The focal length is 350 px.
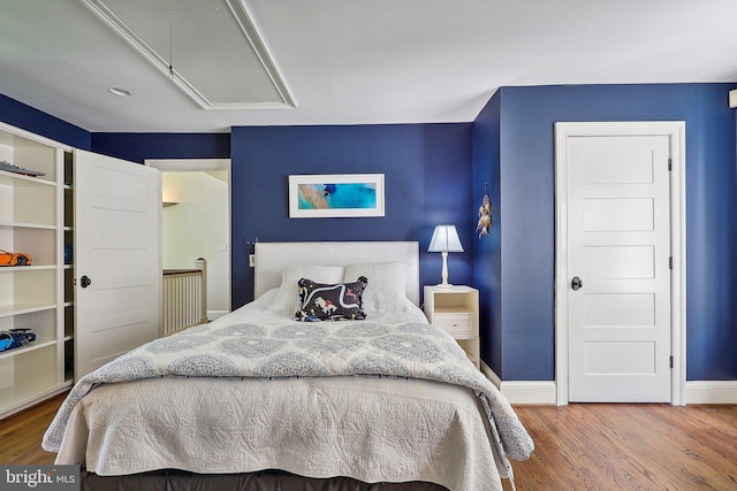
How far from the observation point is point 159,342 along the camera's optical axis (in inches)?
67.4

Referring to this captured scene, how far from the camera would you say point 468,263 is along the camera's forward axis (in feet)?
11.3

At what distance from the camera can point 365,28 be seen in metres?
1.97

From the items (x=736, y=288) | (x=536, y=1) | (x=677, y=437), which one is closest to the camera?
(x=536, y=1)

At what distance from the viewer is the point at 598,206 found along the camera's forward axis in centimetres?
263

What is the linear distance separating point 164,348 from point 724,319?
375cm

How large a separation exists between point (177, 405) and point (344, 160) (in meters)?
2.64

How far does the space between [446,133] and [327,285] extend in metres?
1.96

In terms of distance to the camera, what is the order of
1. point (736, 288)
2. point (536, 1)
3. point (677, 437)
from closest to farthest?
point (536, 1)
point (677, 437)
point (736, 288)

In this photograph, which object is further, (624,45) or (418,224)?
(418,224)

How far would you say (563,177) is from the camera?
8.64 ft

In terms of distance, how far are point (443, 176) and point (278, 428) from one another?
2778 millimetres

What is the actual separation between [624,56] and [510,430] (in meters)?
2.45

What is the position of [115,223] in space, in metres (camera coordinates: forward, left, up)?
(3.16, 2.29, 0.20)

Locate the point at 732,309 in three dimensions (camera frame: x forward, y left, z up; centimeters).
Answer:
(262, -274, -48)

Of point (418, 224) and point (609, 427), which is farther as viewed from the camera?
point (418, 224)

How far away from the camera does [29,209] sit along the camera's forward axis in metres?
2.75

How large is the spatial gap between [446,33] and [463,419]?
202 centimetres

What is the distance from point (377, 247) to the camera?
3.41 metres

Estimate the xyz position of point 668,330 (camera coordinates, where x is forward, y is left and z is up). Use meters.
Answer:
(2.61, -2.24, -0.64)

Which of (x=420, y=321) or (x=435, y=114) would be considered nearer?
(x=420, y=321)

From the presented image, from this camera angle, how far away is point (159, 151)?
367 cm

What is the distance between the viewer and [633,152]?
8.62 ft
